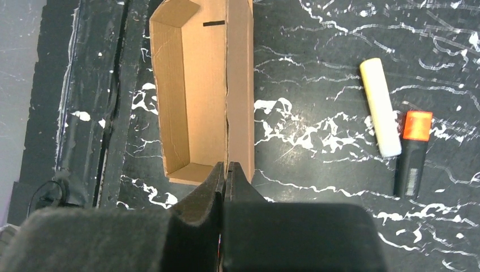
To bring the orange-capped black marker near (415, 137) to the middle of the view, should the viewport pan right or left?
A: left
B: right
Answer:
B
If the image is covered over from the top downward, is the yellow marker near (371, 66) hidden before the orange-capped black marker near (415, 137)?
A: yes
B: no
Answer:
A
